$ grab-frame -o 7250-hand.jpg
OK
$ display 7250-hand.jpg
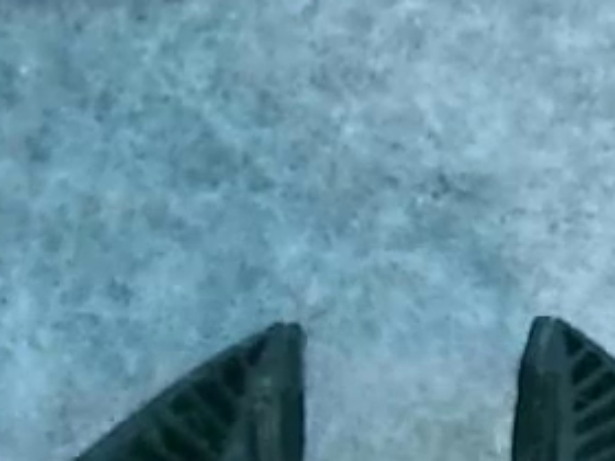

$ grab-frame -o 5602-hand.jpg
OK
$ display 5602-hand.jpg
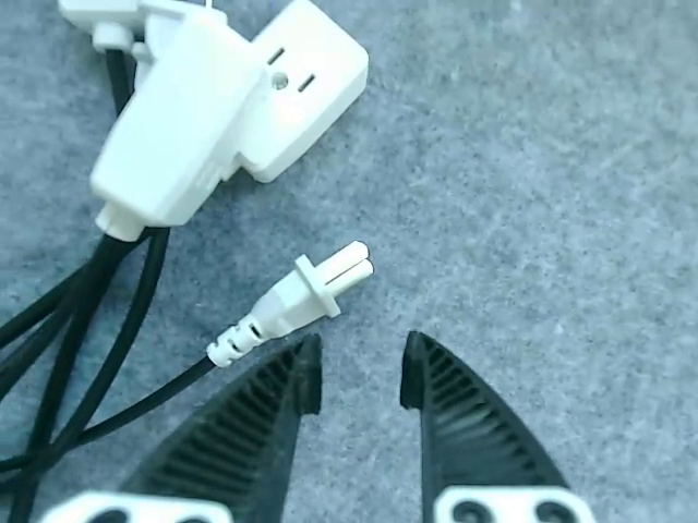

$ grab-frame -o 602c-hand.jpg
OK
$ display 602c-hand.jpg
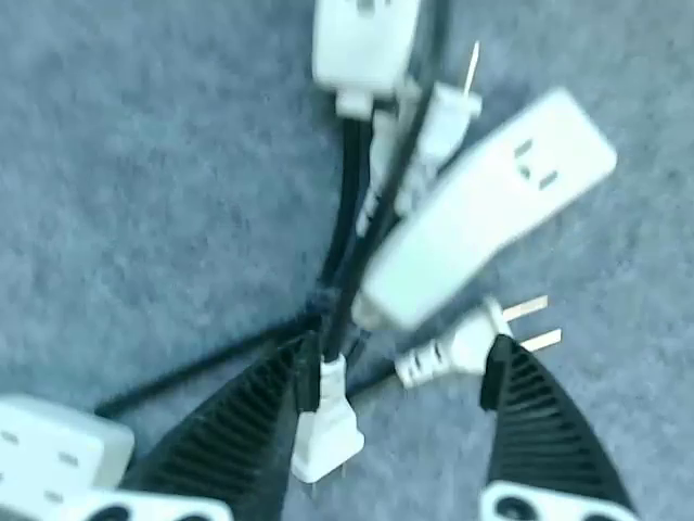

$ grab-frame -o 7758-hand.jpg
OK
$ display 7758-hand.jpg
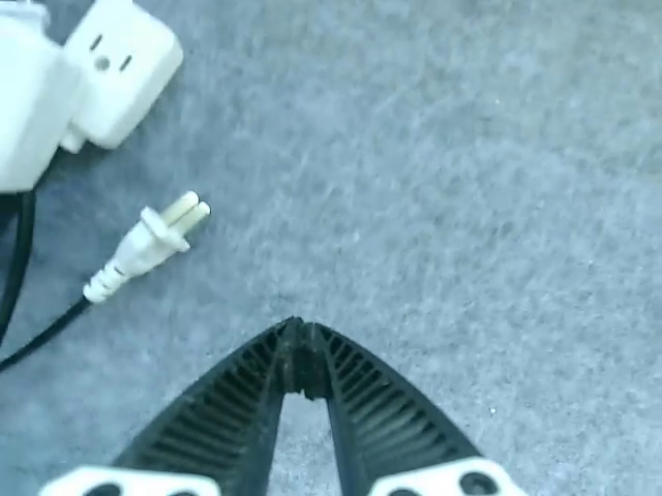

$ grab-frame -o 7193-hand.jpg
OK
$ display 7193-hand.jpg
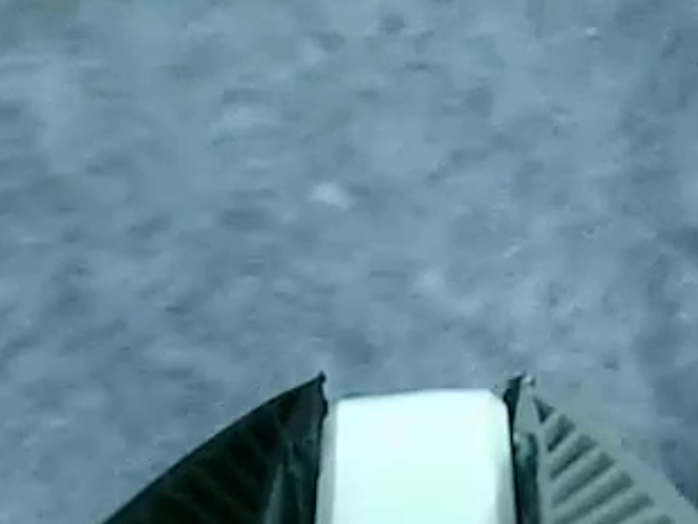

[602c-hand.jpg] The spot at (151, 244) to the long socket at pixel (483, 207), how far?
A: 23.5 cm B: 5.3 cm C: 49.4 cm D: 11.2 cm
D
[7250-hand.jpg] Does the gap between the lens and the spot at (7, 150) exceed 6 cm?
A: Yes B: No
A
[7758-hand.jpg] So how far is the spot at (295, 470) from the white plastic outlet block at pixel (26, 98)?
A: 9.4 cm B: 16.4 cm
B
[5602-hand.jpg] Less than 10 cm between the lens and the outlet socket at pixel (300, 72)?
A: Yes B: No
B
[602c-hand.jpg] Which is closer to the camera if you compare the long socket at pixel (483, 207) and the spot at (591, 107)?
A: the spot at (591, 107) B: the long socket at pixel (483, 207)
B
